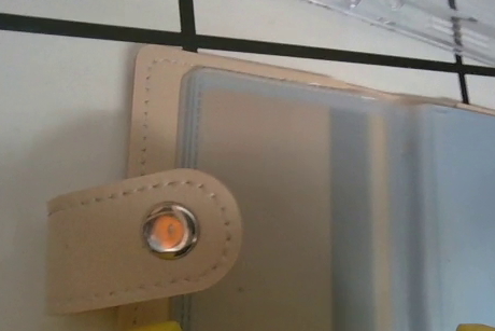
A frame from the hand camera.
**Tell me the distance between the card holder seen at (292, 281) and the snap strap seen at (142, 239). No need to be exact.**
~4 cm

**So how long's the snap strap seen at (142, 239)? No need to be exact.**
~4 cm

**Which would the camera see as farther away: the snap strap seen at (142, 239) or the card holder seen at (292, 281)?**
the card holder

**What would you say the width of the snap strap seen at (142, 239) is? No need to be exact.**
~2 cm

